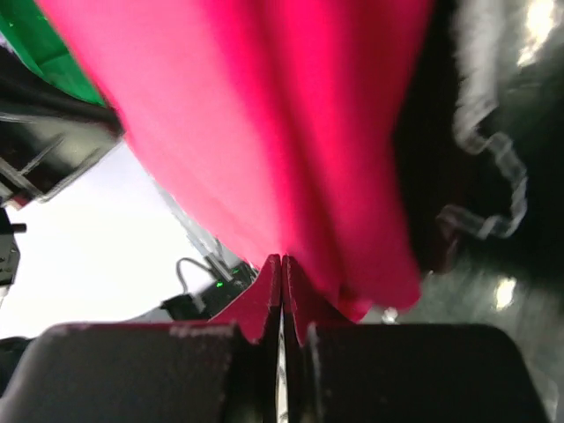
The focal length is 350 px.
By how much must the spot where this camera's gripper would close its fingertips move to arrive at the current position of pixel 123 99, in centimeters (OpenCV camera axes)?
(-8.4, -8.1, 3.3)

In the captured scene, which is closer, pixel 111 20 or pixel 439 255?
pixel 439 255

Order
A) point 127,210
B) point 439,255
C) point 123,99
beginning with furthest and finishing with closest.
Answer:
point 127,210 → point 123,99 → point 439,255

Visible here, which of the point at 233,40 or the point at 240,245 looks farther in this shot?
the point at 240,245

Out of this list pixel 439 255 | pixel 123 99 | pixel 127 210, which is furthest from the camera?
pixel 127 210

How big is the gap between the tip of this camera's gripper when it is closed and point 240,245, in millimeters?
43

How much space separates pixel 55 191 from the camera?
237 millimetres

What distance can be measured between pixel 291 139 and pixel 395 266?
0.146 feet

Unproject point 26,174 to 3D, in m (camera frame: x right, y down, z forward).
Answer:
(-0.178, -0.028, 0.235)

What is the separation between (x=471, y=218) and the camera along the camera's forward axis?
71 mm

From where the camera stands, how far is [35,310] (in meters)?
0.807

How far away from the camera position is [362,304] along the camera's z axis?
116 millimetres

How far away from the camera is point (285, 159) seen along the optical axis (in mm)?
87

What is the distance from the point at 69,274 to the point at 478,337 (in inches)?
37.82

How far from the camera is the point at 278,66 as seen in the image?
68 millimetres

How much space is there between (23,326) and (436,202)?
1012 mm

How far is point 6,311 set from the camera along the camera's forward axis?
2.526 feet

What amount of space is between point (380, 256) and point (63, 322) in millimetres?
994

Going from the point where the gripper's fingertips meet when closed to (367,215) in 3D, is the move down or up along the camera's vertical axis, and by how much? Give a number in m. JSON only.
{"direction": "up", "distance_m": 0.019}

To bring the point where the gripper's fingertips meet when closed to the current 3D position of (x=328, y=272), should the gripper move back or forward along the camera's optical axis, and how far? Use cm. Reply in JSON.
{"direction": "back", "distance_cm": 3.6}

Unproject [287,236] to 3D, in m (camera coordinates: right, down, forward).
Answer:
(0.001, 0.007, 0.113)

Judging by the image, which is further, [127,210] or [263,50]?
[127,210]

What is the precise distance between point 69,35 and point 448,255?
0.675 ft

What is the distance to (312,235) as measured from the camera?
103 millimetres

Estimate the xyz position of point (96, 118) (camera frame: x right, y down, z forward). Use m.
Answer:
(-0.119, -0.061, 0.216)

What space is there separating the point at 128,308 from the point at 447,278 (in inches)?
39.97

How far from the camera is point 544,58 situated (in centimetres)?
4.4
